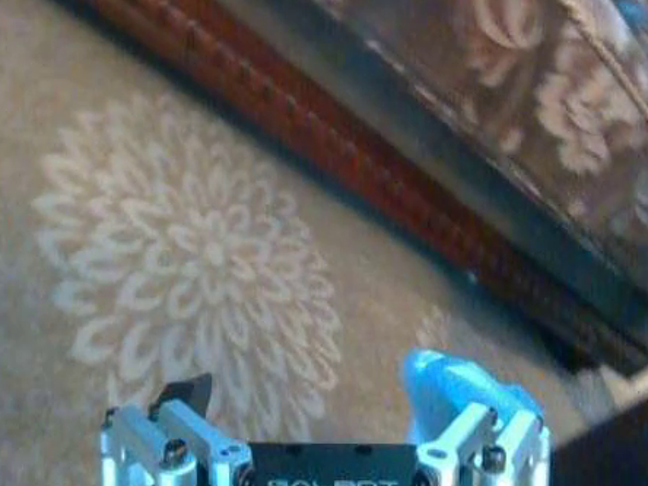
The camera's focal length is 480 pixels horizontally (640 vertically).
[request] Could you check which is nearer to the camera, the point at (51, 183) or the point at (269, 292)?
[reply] point at (51, 183)
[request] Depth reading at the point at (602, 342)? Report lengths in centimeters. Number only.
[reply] 121.4
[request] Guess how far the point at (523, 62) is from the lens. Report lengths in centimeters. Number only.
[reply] 63.1
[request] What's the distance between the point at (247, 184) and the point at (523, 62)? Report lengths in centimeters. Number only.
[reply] 41.7
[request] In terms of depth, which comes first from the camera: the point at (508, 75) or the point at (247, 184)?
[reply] point at (508, 75)
